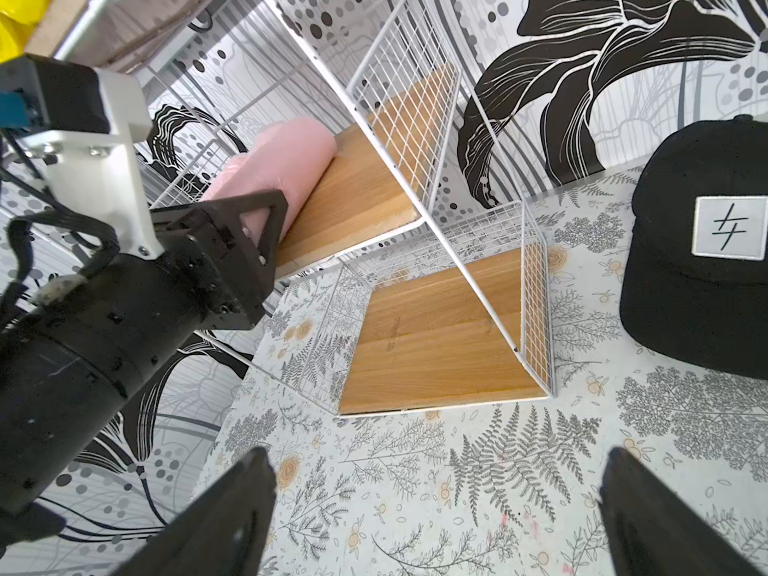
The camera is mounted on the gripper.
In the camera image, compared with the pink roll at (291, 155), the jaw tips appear lower.
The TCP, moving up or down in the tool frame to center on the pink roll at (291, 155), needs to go 2.0 cm up.
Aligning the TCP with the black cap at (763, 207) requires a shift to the right.
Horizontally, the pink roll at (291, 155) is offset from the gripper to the left.
